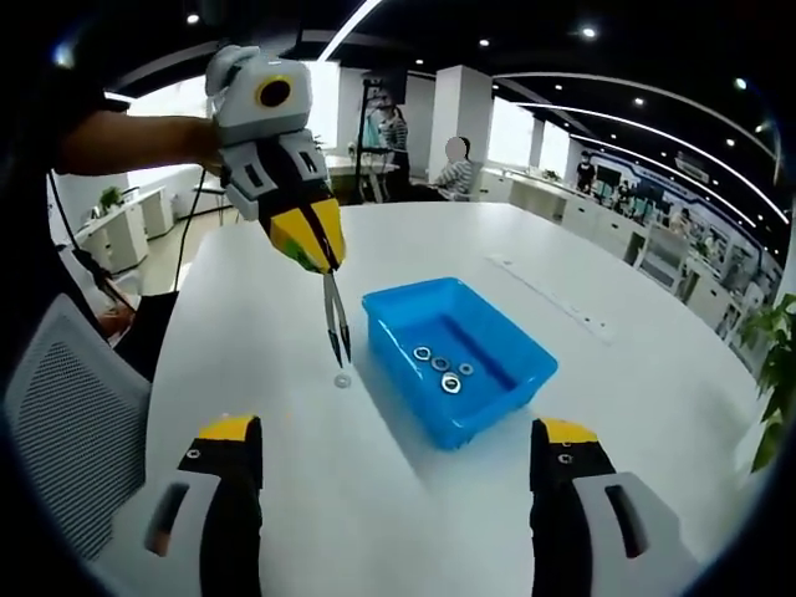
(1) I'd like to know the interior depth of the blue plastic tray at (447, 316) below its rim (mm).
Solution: around 50 mm
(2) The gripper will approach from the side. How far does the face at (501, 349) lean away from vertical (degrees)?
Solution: around 9°
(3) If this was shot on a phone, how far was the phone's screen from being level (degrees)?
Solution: around 57°
